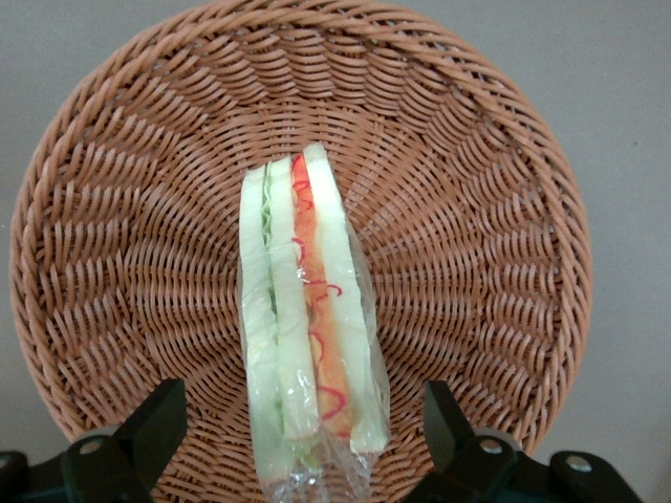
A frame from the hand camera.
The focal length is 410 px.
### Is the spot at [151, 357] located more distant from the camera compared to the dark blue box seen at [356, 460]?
No dark blue box visible.

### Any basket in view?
Yep.

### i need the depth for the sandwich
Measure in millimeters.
155 millimeters.

